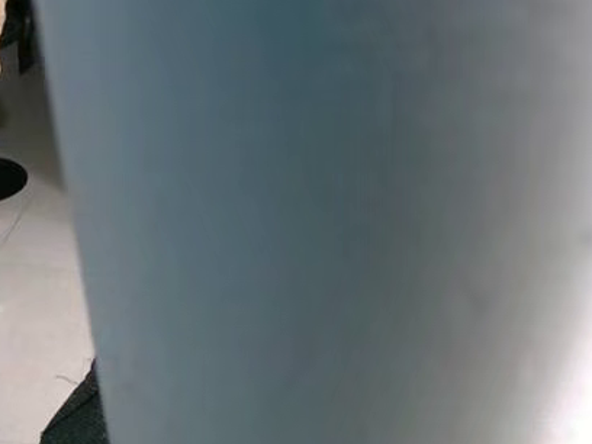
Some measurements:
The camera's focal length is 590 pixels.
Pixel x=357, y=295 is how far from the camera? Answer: about 4.7 centimetres
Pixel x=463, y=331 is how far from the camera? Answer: about 5.0 centimetres
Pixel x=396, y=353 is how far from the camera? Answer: about 5.0 centimetres
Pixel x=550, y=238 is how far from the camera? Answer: about 4.8 centimetres
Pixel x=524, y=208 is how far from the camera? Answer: about 4.6 centimetres
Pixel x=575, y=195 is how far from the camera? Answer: about 4.7 centimetres
